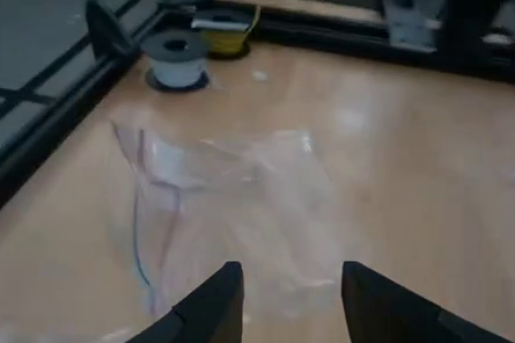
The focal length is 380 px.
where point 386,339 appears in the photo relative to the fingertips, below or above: below
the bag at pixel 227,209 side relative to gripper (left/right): left
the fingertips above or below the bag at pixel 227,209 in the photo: below
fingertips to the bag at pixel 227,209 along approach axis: 16.1 centimetres
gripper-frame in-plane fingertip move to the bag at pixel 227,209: 3.7 centimetres to the left and 3.6 centimetres down
